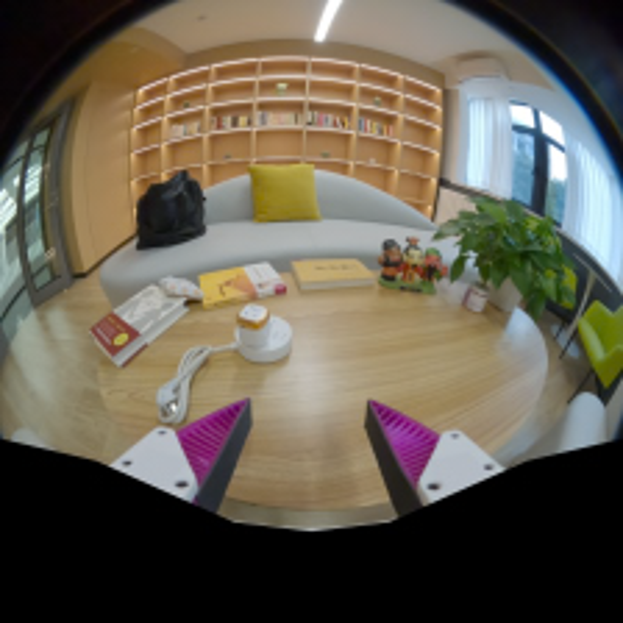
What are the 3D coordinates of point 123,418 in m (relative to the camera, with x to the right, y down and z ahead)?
(-0.286, 0.165, 0.253)

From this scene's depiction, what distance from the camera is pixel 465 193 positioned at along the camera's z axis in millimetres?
2239

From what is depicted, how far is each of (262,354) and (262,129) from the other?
2706mm

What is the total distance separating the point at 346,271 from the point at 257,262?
0.44m

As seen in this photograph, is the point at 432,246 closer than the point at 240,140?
Yes

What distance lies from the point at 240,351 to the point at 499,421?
1.524ft

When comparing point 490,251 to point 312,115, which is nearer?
point 490,251

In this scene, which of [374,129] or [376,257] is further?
[374,129]

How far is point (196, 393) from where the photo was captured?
0.32 m

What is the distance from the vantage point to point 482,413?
11.91 inches

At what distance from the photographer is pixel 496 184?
190.9 centimetres

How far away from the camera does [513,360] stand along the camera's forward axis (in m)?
0.40

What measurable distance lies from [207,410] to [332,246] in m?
0.87

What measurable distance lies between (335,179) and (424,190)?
2.13 meters

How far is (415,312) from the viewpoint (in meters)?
0.54

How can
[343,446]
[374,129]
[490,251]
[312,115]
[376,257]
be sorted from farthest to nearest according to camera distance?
[374,129] → [312,115] → [376,257] → [490,251] → [343,446]

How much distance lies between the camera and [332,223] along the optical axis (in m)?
1.36

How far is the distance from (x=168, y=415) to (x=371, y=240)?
1.11 m

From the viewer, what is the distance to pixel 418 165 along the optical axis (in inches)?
103.76

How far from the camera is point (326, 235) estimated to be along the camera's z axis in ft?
3.81

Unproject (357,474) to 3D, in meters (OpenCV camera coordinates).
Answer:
(0.055, 0.198, 0.241)

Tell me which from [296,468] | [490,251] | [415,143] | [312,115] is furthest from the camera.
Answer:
[415,143]

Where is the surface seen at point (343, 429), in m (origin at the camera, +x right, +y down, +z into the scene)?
(0.042, 0.159, 0.296)
